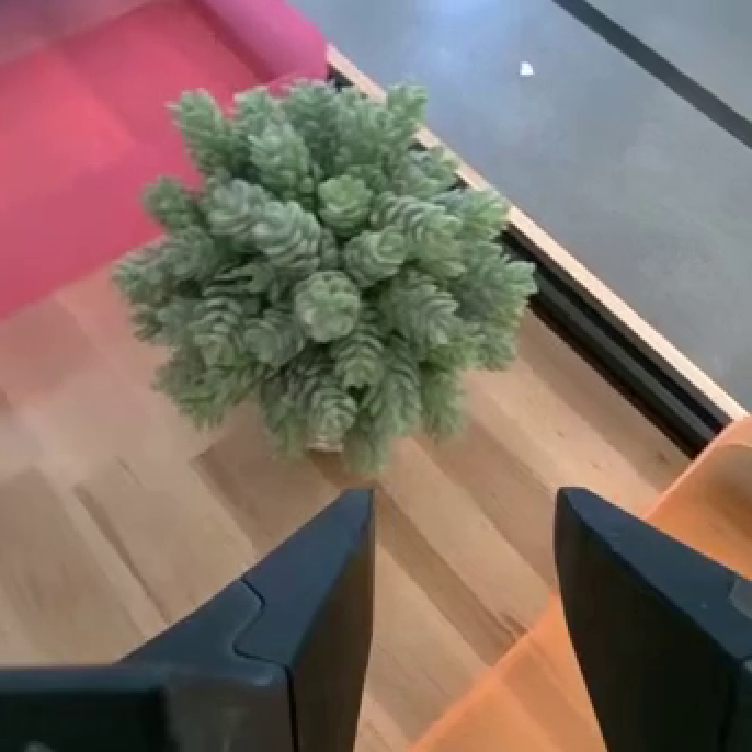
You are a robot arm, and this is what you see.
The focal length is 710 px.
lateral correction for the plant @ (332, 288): Left.
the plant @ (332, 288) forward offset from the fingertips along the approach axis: 4.6 in.
